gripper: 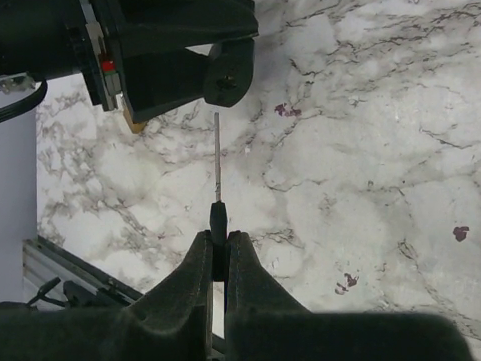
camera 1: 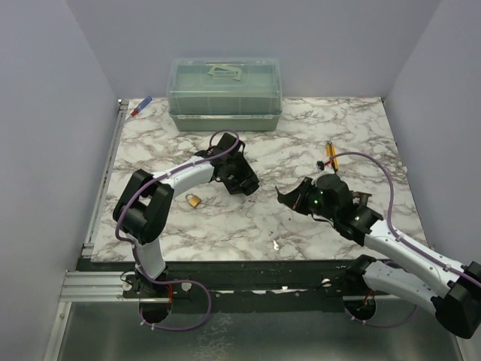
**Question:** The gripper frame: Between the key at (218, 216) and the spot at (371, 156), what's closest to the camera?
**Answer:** It looks like the key at (218, 216) is nearer.

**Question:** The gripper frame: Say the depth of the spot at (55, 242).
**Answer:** The camera is 62.5 centimetres from the spot at (55, 242).

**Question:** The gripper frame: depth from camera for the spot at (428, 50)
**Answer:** It's roughly 22.8 centimetres from the lens.

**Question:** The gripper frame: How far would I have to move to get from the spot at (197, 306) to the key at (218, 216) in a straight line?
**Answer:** That's roughly 6.4 centimetres.

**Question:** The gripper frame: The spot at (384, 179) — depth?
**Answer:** Somewhere near 24.9 centimetres.

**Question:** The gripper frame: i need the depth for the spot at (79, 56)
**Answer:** Close to 21.2 centimetres.

